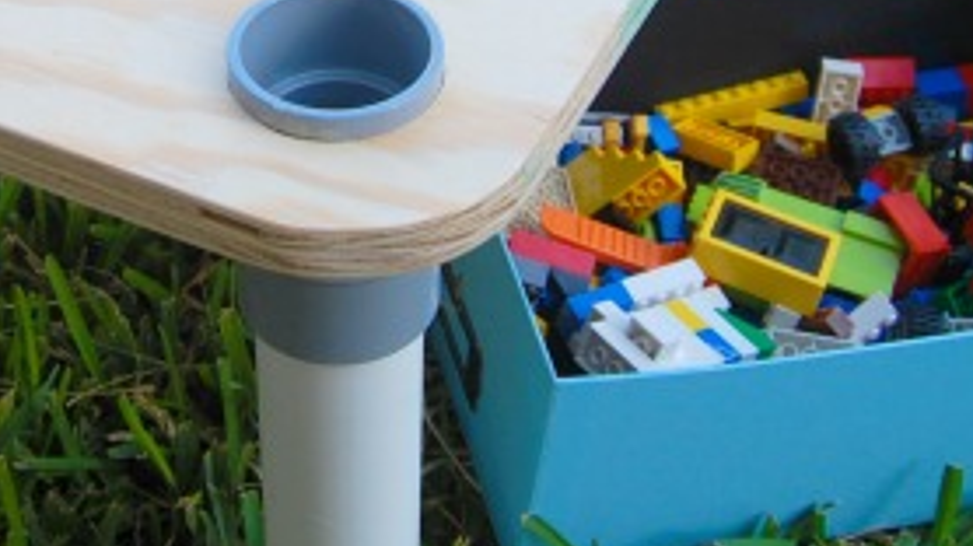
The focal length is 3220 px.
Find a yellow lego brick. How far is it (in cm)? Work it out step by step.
Position in the image: (764, 253)
Opposite edges: (701, 225), (831, 278)
Apparent size = √((831 - 701)² + (278 - 225)²) = 140 px
Actual size ≈ 5.7 cm
Depth = focal length · actual size / apparent size = 3220 · 5.7 / 140 = 131.1 cm
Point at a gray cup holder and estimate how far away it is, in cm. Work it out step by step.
Position in the image: (337, 61)
Opposite edges: (232, 64), (442, 57)
Apparent size = √((442 - 232)² + (64 - 57)²) = 210 px
Actual size ≈ 6.7 cm
Depth = focal length · actual size / apparent size = 3220 · 6.7 / 210 = 102.7 cm
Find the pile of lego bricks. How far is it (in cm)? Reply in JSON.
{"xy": [824, 218], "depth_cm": 134.2}
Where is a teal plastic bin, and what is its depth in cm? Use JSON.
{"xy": [939, 383], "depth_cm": 117.5}
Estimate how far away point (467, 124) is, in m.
0.988
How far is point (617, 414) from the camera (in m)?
1.147
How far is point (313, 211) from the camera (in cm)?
96.1
